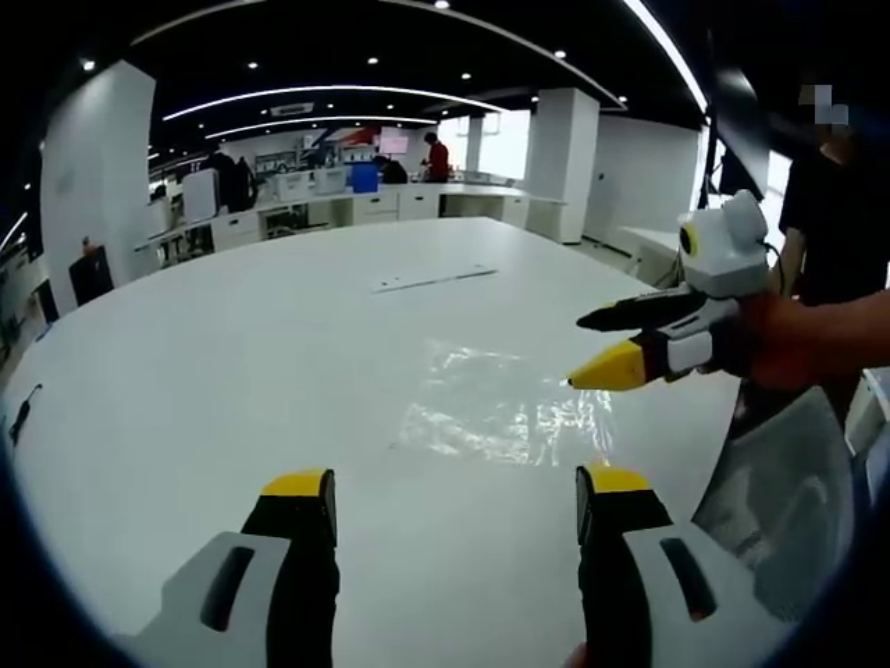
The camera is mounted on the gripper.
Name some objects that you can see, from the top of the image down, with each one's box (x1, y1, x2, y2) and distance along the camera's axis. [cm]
1. blue box: [352, 163, 378, 193]; 220.8 cm
2. white drawer cabinet: [398, 188, 439, 220]; 255.2 cm
3. white drawer cabinet: [352, 192, 399, 224]; 236.5 cm
4. white drawer cabinet: [501, 196, 530, 228]; 325.1 cm
5. white drawer cabinet: [211, 212, 261, 246]; 167.2 cm
6. white drawer cabinet: [214, 232, 260, 253]; 162.8 cm
7. clear plastic bag: [398, 342, 613, 466]; 31.8 cm

